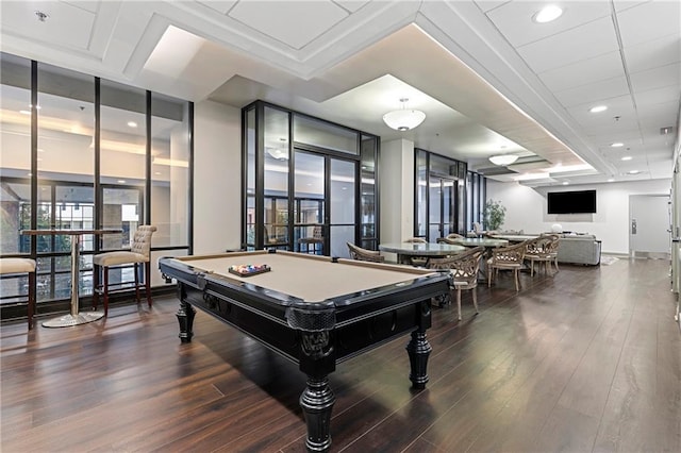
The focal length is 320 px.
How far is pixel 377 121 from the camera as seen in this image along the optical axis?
240 inches

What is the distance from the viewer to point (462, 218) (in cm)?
1045

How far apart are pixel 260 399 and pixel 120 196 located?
12.7 feet

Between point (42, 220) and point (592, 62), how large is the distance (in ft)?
21.3

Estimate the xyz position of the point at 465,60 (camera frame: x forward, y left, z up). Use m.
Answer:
(3.03, -1.18, 1.58)

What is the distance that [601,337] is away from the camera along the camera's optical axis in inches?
127

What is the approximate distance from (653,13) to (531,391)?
9.81ft

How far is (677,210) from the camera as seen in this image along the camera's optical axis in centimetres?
443

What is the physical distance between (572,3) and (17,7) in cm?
458

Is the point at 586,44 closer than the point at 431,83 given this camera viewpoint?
Yes

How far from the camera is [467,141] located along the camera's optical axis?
747 centimetres

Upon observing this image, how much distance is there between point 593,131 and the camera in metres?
5.70

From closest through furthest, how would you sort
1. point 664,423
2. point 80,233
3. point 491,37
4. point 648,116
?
point 664,423 → point 491,37 → point 80,233 → point 648,116

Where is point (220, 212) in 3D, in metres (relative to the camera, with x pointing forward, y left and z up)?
(5.27, 1.97, 0.24)

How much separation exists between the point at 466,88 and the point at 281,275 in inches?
125

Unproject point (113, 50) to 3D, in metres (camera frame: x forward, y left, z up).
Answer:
(3.39, 2.41, 1.87)

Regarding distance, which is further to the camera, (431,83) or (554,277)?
(554,277)

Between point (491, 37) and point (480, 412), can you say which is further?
point (491, 37)

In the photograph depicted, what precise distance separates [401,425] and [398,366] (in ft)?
2.49

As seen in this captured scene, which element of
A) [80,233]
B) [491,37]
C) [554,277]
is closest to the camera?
[491,37]

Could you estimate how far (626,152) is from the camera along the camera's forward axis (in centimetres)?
739

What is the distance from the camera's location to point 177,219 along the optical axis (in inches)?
196

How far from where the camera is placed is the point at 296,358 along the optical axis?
1.68 metres
